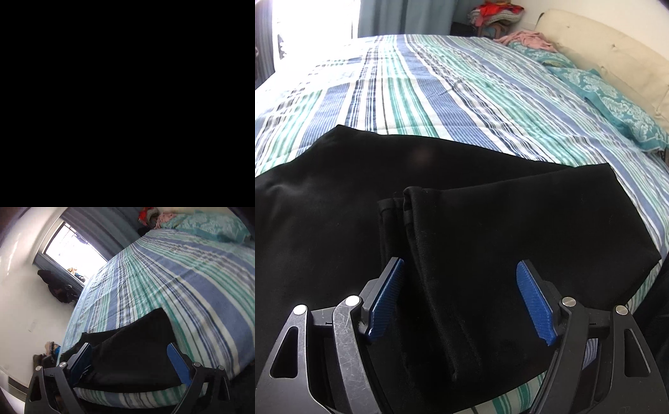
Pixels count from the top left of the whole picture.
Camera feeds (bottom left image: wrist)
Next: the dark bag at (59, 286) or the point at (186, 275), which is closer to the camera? Of the two, the dark bag at (59, 286) and the point at (186, 275), the one nearest the camera is the point at (186, 275).
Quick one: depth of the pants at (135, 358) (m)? The camera sees the pants at (135, 358) at a depth of 0.208 metres.
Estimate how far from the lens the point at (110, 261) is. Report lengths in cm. The point at (110, 261) lies at roughly 141.2 centimetres from the camera.
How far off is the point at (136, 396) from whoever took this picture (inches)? The point at (136, 396) is at a depth of 6.3 inches.
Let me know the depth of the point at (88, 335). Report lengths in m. In camera coordinates, the point at (88, 335) has a depth of 0.379 metres.
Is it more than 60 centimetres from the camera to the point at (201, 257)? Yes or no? No
